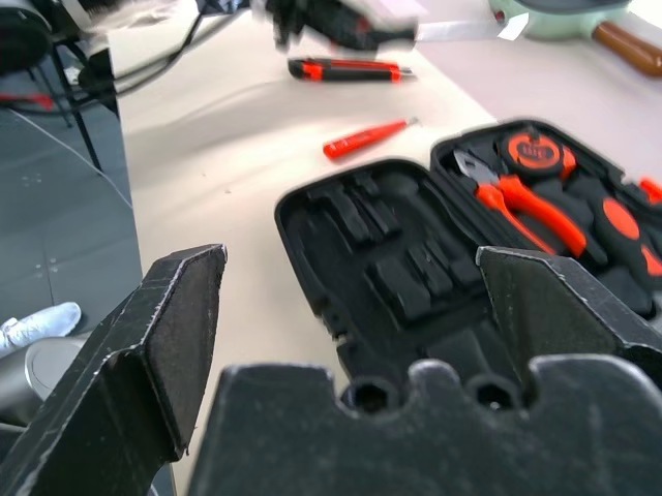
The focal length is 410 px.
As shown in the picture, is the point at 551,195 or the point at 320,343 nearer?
the point at 320,343

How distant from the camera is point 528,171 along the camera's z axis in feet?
1.165

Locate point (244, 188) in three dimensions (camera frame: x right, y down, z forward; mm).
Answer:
(-75, -53, 380)

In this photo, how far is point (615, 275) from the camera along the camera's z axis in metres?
0.286

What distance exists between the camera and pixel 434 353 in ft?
0.838

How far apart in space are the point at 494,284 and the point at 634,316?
35mm

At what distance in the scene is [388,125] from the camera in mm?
431

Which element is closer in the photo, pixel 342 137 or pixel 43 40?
pixel 43 40

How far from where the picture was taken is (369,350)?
0.829ft

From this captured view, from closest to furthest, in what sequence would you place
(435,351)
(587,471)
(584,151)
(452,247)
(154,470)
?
(587,471), (154,470), (435,351), (452,247), (584,151)

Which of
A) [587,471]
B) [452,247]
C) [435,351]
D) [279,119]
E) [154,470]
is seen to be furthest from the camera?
[279,119]

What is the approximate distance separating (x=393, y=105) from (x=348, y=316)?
11.42 inches

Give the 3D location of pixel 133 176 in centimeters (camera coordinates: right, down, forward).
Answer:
(-18.5, -6.7, 39.6)

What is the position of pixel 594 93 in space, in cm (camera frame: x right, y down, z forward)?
(30.8, -17.6, 47.2)

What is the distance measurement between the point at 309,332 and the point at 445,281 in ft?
0.328

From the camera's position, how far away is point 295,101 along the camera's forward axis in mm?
473

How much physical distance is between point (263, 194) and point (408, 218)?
5.20 inches

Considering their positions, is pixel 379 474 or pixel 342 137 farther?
pixel 342 137

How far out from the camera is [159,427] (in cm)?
6.6

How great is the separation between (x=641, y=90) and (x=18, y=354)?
69.4 centimetres

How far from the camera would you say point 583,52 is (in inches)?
21.14

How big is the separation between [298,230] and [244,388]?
0.276 metres

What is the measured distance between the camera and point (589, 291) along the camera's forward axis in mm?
67
